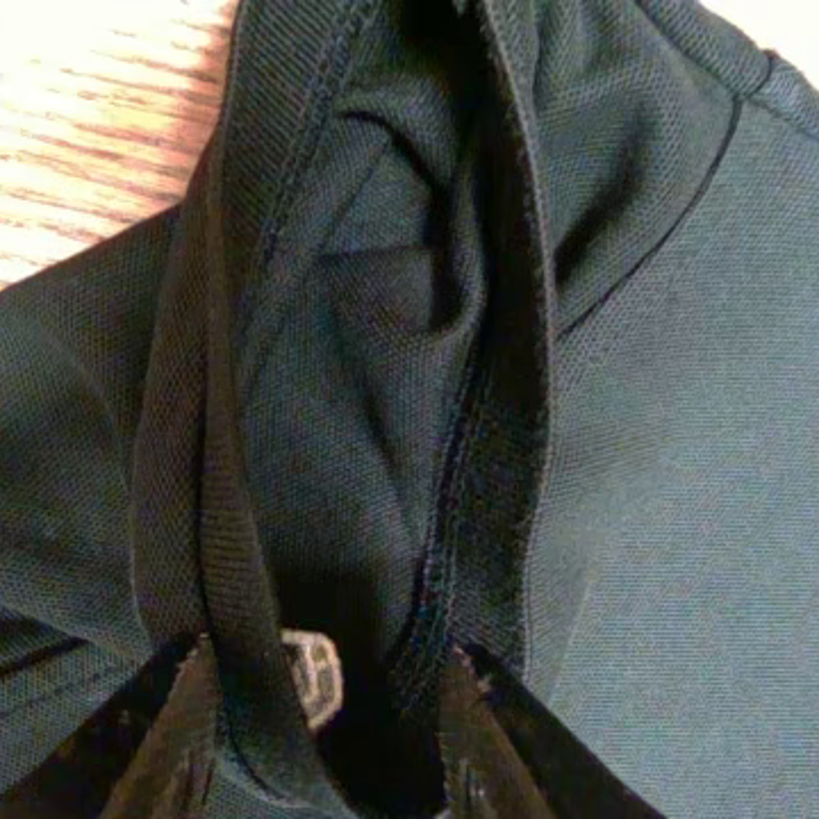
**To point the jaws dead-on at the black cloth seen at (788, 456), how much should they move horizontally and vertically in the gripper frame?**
8.4 centimeters to the right and 0.6 centimeters up, then it's aligned.

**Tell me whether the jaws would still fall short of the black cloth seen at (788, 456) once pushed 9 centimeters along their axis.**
No.

